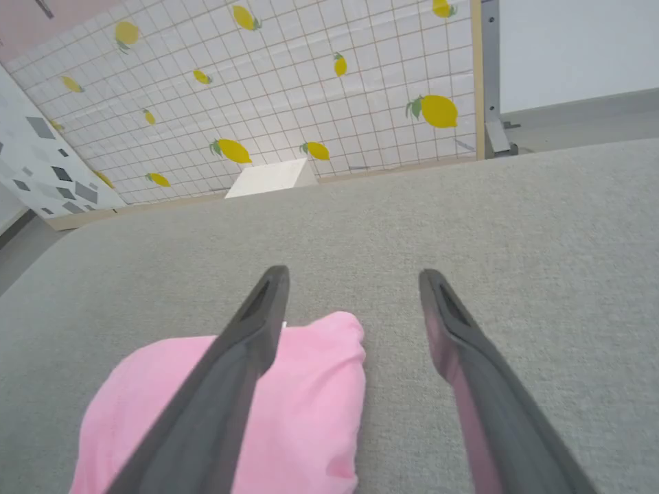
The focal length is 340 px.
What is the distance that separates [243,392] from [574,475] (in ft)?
0.203

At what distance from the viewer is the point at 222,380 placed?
71mm

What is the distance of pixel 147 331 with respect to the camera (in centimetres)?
33.1

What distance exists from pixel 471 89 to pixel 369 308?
0.691 metres

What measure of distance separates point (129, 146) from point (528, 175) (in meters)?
1.173

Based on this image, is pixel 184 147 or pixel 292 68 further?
pixel 184 147

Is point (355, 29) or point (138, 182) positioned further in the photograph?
point (138, 182)

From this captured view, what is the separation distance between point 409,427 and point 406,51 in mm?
755

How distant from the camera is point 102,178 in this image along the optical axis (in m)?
1.242

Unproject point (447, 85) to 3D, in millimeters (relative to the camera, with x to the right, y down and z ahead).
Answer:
(268, -365, 751)

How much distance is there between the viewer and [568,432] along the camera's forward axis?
0.170m

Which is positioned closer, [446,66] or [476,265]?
[476,265]

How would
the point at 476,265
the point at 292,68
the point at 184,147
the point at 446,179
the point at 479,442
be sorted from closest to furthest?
1. the point at 479,442
2. the point at 476,265
3. the point at 446,179
4. the point at 292,68
5. the point at 184,147

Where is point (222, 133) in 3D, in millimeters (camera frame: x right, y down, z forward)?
(-307, -328, 988)

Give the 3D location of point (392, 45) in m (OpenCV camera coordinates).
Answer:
(0.138, -0.435, 0.721)

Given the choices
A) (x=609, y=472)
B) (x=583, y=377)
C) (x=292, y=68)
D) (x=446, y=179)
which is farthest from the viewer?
(x=292, y=68)

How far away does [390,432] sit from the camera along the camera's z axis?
0.200 m

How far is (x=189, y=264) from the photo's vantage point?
15.28 inches

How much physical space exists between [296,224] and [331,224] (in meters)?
0.044

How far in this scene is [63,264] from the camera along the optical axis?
51.5 centimetres

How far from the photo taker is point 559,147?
2.867ft

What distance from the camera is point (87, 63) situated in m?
0.910

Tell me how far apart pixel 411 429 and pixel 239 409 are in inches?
6.30
